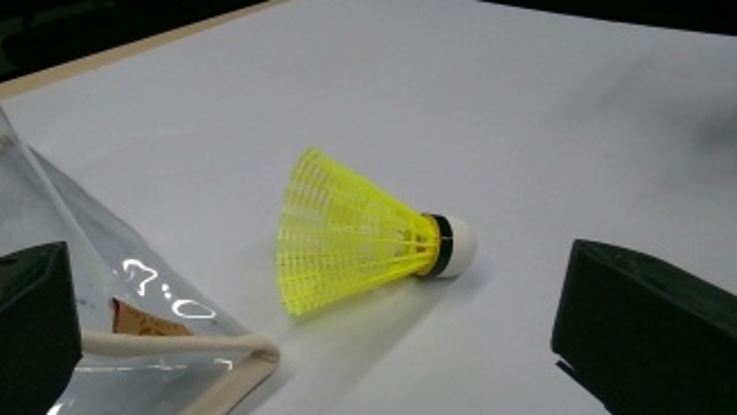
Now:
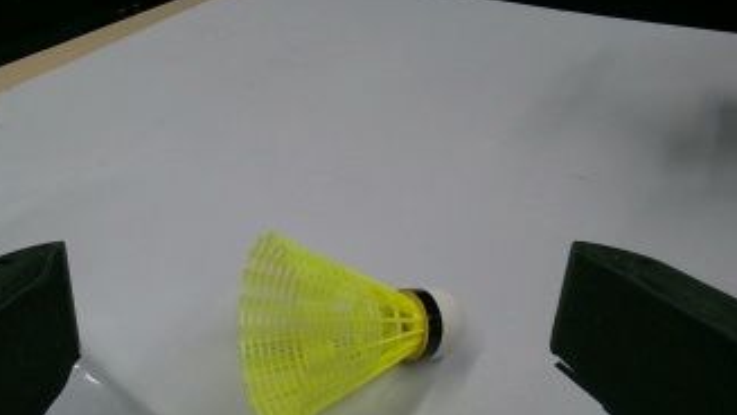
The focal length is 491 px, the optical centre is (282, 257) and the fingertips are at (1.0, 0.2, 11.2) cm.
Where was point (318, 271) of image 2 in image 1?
[350, 192]
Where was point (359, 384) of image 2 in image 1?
[376, 285]
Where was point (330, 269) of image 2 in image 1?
[360, 189]
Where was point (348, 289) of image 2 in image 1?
[373, 210]
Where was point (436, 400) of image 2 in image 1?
[443, 311]
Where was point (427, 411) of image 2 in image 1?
[434, 319]
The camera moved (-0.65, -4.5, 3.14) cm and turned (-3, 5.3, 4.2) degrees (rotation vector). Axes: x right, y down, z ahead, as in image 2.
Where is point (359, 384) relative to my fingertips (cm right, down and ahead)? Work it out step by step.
In image 1: (376, 285)
Lens distortion: small
Without the rotation = (376, 285) rotated by (3, -5.3, -4.2) degrees = (330, 254)
Shift in y = 254 - 384 = -130 px
Pixels from centre = 254 - 257 = -3 px
Depth = (focal length * move down - pixels from centre * move ahead) / shift = (491 * (-4.5) - (-3) * 3.14) / (-130) = (-2209.5 - (-9.42)) / (-130) = -2200.08 / (-130) = 16.9 cm
Right of the camera = (x - centre x) * depth / focal length = (359 - 282) * 16.9 / 491 = 2.7 cm
Down from the camera = (y - centre y) * depth / focal length = (384 - 257) * 16.9 / 491 = 4.4 cm
From the fingertips = (right, down, depth) - fingertips = (2.7, 4.4, 16.9) - (1.0, 0.2, 11.2) = (1.7, 4.2, 5.7) cm
Would closing now pinch that exact spot? no
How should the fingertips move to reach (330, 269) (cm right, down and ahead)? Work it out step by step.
In image 1: (360, 189)
Lens distortion: small
Without the rotation = (360, 189) rotated by (3, -5.3, -4.2) degrees = (308, 160)
Shift in y = 160 - 269 = -109 px
Pixels from centre = 160 - 257 = -97 px
Depth = (focal length * move down - pixels from centre * move ahead) / shift = (491 * (-4.5) - (-97) * 3.14) / (-109) = (-2209.5 - (-304.58)) / (-109) = -1904.92 / (-109) = 17.5 cm
Right of the camera = (x - centre x) * depth / focal length = (330 - 282) * 17.5 / 491 = 1.7 cm
Down from the camera = (y - centre y) * depth / focal length = (269 - 257) * 17.5 / 491 = 0.4 cm
From the fingertips = (right, down, depth) - fingertips = (1.7, 0.4, 17.5) - (1.0, 0.2, 11.2) = (0.7, 0.2, 6.3) cm
Would closing now pinch that exact spot? no
